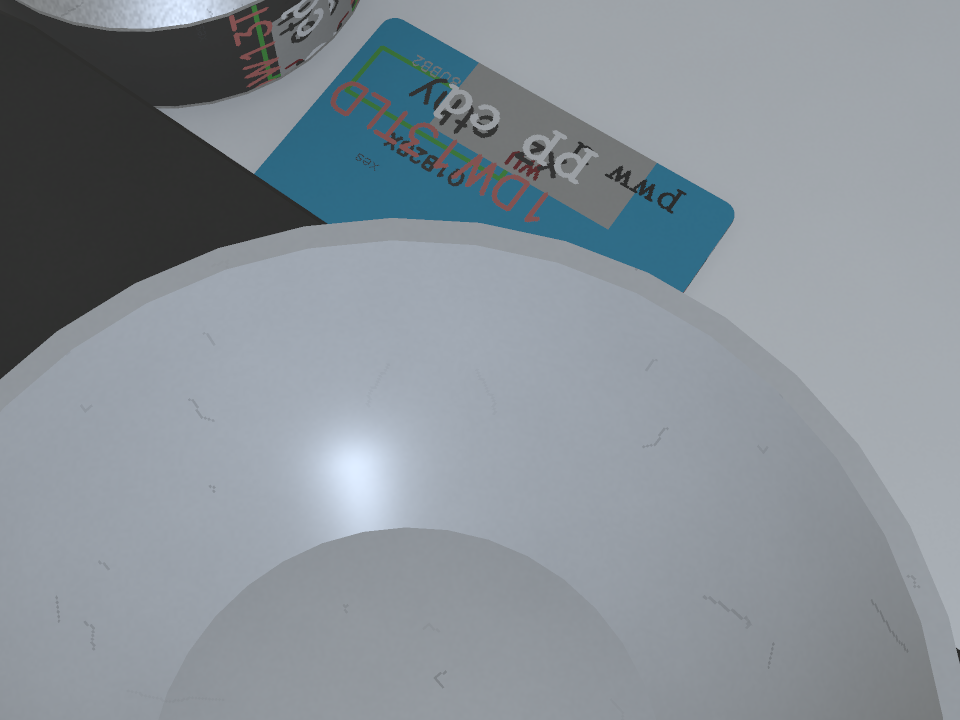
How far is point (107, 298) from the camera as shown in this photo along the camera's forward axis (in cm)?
21.4

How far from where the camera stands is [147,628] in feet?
0.614

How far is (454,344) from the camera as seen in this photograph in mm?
187

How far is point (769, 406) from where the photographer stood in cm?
17.1

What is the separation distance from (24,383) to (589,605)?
0.074m

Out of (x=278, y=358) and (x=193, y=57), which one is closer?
(x=278, y=358)

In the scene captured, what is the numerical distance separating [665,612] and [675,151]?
14.4 centimetres

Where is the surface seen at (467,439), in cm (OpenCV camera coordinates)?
(-0.2, 1.0, 19.3)

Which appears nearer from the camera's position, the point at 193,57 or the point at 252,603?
the point at 252,603

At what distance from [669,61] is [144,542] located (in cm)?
17.7

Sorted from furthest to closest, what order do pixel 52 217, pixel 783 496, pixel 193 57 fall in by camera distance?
pixel 193 57 → pixel 52 217 → pixel 783 496

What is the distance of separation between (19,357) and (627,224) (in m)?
0.134

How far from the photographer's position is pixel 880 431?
28.5 centimetres

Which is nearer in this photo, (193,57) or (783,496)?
(783,496)

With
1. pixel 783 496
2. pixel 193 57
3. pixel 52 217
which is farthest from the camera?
pixel 193 57

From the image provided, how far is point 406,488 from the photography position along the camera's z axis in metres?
0.195

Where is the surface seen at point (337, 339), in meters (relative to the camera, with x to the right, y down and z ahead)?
(-0.018, -0.003, 0.186)

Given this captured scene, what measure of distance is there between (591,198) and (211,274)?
0.142m

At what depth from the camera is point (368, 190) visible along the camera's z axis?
306 mm

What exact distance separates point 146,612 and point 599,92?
0.169m

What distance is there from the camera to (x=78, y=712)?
7.11 inches

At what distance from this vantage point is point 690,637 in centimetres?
18.5

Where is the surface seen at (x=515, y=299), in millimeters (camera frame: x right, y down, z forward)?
(4, -7, 182)
